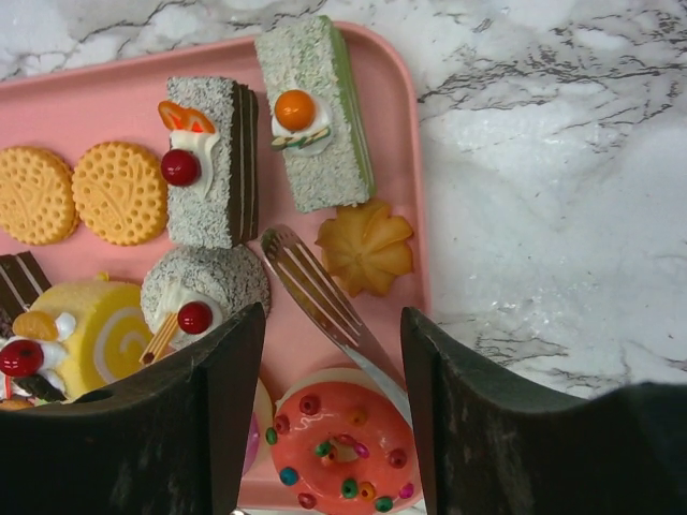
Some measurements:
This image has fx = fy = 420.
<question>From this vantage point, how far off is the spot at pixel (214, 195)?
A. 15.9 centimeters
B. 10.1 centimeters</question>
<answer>A. 15.9 centimeters</answer>
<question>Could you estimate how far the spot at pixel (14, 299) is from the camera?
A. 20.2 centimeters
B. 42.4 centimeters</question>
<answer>A. 20.2 centimeters</answer>
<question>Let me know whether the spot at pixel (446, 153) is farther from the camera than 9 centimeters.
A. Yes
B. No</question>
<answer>A. Yes</answer>
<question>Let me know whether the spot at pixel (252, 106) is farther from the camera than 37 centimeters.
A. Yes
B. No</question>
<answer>B. No</answer>
